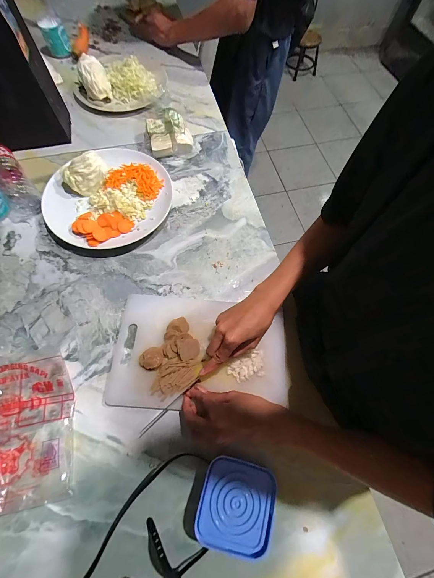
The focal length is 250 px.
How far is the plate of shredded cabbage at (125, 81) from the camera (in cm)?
66.2
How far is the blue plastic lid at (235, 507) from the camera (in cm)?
36.2
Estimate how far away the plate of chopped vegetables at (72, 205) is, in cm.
53.2
